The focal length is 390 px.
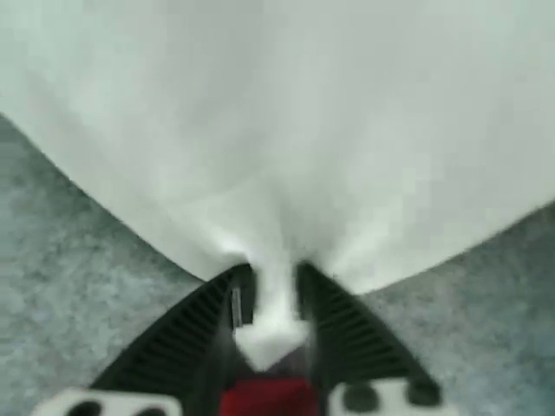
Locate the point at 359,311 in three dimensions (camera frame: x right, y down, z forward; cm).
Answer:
(2.7, 3.2, 11.9)

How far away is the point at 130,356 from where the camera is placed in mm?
102

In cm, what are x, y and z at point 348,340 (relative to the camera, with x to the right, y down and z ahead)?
(2.2, 3.7, 10.8)

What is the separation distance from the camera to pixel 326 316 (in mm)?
117

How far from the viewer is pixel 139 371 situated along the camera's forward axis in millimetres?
98

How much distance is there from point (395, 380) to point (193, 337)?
5.3 centimetres

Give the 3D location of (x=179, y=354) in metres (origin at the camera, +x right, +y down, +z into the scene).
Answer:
(-0.023, 0.039, 0.104)

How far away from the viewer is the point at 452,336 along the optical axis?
0.16 meters

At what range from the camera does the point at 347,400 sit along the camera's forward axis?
85mm

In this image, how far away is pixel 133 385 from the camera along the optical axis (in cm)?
9.4

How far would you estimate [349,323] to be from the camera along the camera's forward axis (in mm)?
114

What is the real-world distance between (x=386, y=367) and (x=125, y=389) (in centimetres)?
6.3

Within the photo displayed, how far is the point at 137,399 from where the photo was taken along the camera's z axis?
0.275 ft

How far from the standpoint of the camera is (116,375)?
96mm
